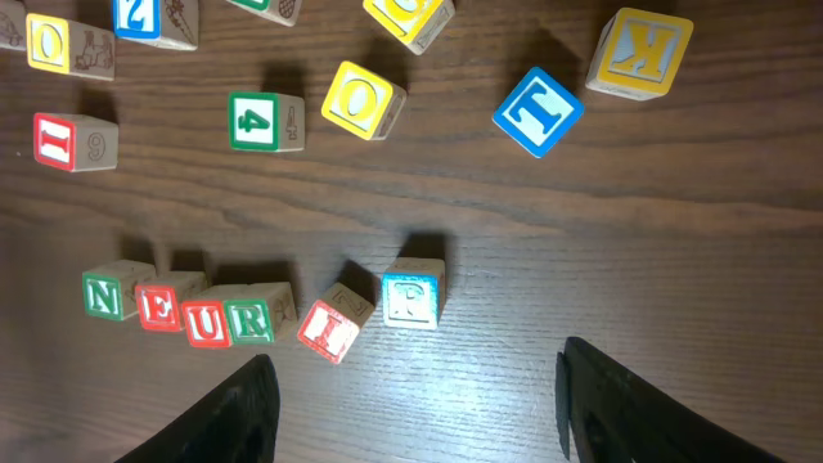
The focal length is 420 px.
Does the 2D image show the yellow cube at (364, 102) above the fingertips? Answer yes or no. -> Yes.
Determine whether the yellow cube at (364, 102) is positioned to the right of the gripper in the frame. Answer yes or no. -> No.
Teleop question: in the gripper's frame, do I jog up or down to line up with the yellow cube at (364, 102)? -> up
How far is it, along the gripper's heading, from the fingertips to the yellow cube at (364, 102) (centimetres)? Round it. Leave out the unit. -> 14
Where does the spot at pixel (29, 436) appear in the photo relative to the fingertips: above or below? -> Below.
